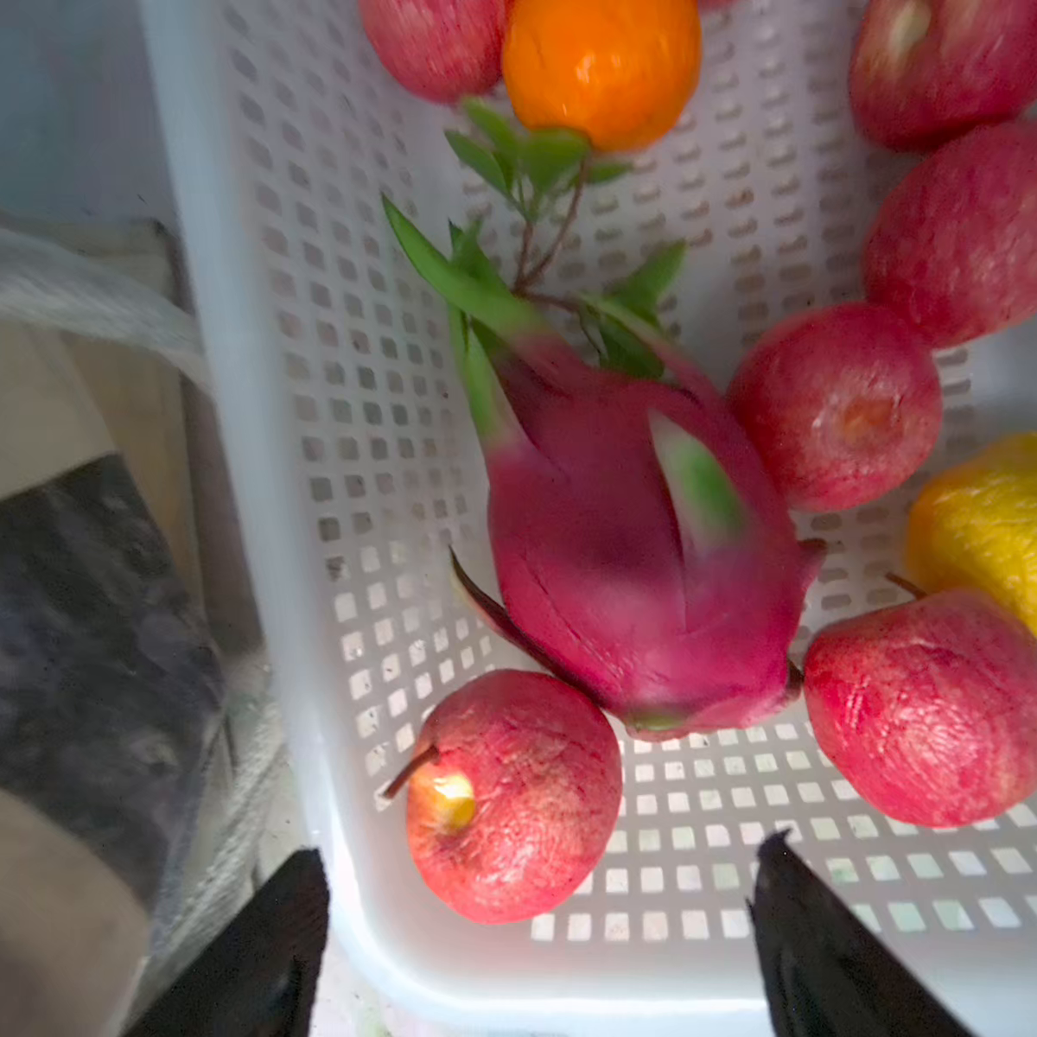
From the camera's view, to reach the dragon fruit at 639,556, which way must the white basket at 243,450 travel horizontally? right
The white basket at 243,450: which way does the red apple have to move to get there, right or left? left
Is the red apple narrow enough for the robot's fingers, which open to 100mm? yes
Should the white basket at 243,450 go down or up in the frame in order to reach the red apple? down
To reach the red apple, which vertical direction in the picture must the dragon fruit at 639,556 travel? down
